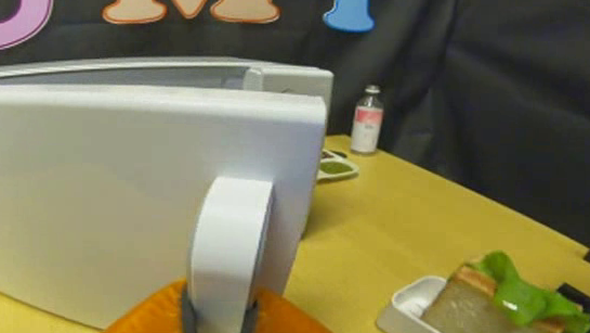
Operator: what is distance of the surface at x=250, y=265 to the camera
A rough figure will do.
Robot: Close to 0.11 metres.
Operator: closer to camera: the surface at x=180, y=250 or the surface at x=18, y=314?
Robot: The surface at x=180, y=250.
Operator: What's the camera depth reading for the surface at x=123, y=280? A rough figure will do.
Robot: 0.16 metres, roughly.
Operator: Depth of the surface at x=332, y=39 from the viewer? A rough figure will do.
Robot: Its depth is about 0.74 metres.
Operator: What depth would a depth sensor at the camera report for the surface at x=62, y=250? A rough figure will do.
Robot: Depth: 0.15 metres.
